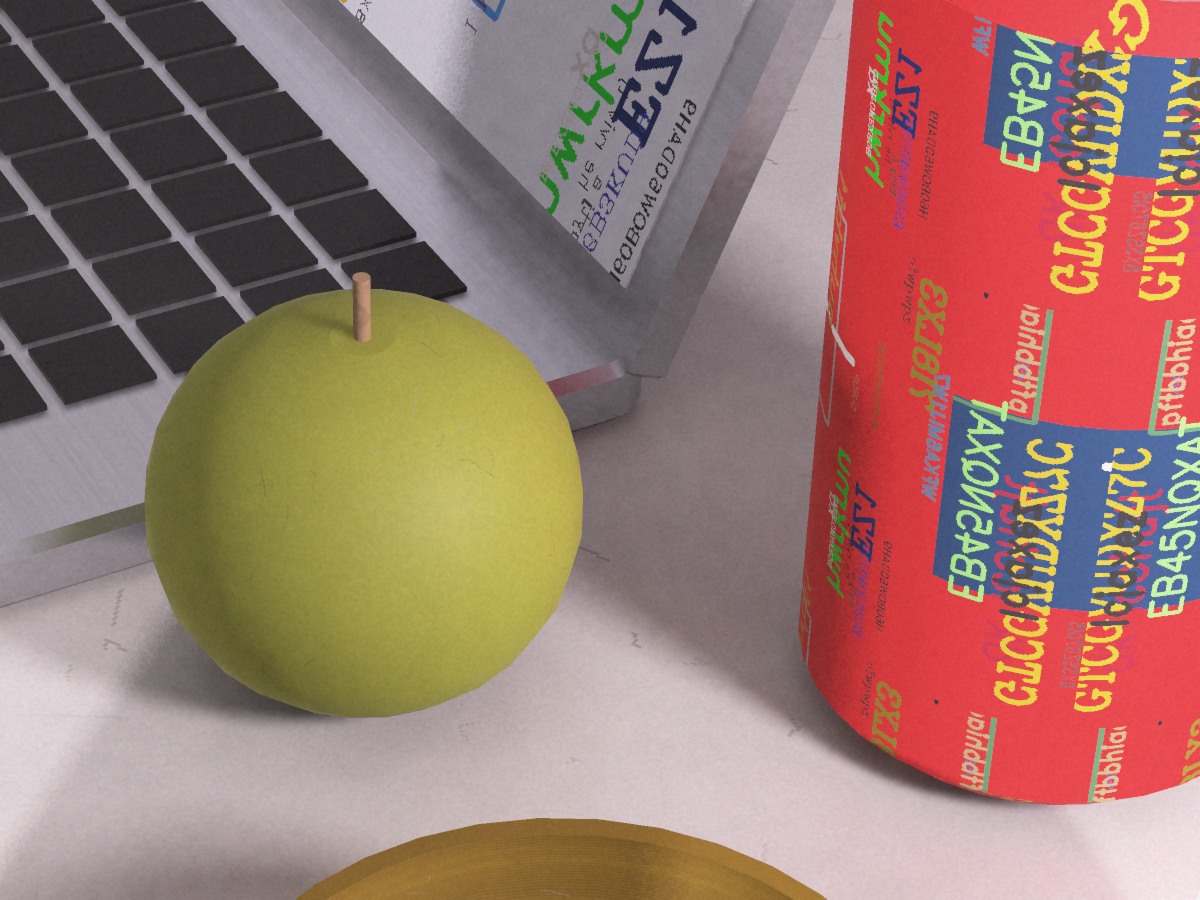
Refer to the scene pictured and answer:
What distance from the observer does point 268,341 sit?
464mm

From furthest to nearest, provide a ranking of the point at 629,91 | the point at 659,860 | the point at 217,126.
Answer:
1. the point at 217,126
2. the point at 629,91
3. the point at 659,860

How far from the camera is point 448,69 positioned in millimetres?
588

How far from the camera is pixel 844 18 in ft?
2.171

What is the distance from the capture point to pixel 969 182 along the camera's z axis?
415 millimetres

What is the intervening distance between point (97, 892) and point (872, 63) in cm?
15.7

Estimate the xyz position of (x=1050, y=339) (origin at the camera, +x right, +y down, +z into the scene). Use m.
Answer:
(0.058, -0.014, 0.421)

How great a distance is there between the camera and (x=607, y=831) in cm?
41.8

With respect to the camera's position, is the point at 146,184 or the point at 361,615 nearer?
the point at 361,615

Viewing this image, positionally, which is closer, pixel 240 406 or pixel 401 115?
pixel 240 406

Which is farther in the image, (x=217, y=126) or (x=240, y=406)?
(x=217, y=126)

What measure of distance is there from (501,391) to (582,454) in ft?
0.261

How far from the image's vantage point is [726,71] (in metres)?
0.527

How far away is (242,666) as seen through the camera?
46.5cm

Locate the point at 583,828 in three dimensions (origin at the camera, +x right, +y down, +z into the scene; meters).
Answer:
(-0.002, 0.048, 0.418)

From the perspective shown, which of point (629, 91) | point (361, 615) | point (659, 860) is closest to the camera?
point (659, 860)

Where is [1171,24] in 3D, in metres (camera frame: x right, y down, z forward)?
(0.069, -0.051, 0.395)

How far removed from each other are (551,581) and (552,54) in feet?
0.424

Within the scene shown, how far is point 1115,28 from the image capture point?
0.396 m

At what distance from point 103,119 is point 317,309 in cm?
14.2

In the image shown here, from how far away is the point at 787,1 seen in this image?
517 millimetres

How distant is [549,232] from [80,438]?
0.302ft
